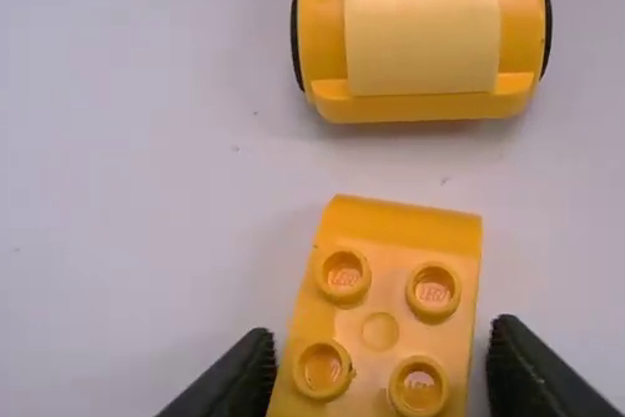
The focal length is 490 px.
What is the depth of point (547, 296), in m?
0.106
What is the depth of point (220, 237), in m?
0.117
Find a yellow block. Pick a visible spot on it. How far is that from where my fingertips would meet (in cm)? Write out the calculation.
Where the fingertips would meet: at (382, 350), depth ≈ 9.5 cm
Yellow block: at (381, 332), depth ≈ 8.5 cm
Forward = object depth - fingertip depth = 8.5 - 9.5 = -1.0 cm
Right of the fingertips ≈ 0.0 cm
Down from the fingertips ≈ -0.7 cm
Total distance = √(forward² + right² + down²) = √((-1.0)² + 0.0² + (-0.7)²) = 1.2 cm
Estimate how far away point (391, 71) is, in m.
0.107
